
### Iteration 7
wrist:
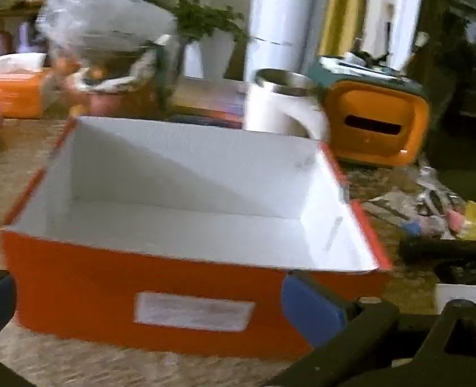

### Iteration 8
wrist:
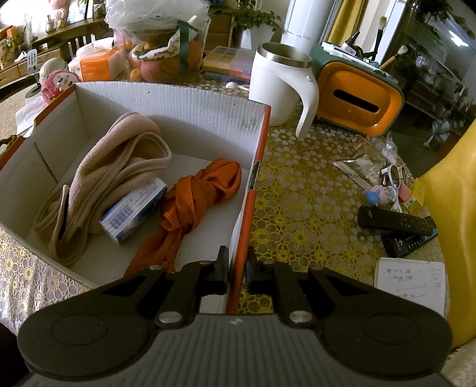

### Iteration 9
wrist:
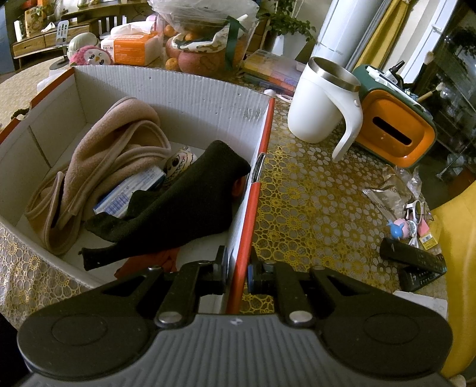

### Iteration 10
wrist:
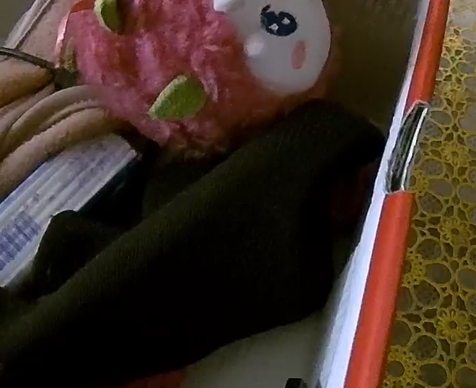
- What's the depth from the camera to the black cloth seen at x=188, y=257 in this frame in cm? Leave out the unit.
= 15.2
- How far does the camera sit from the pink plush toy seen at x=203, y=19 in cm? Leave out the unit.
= 13.4
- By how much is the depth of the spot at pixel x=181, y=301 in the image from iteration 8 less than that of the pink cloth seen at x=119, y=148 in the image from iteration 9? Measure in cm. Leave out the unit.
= 12.0
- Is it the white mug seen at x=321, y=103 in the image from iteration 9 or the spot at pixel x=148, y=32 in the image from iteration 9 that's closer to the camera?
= white mug seen at x=321, y=103 in the image from iteration 9
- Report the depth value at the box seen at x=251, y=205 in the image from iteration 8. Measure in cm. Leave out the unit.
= 13.3
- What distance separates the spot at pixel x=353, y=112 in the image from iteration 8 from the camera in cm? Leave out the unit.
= 35.4
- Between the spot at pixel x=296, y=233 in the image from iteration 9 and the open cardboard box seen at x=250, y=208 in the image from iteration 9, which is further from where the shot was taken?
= spot at pixel x=296, y=233 in the image from iteration 9
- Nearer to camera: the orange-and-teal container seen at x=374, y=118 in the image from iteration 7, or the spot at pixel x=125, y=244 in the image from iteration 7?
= spot at pixel x=125, y=244 in the image from iteration 7
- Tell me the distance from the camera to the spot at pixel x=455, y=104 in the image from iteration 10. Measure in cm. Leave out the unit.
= 27.2
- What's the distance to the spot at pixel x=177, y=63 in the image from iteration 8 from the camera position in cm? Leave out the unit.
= 37.2
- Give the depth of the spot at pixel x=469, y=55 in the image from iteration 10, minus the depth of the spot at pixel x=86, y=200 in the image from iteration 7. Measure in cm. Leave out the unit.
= -18.1
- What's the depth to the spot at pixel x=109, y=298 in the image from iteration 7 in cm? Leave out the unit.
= 28.6
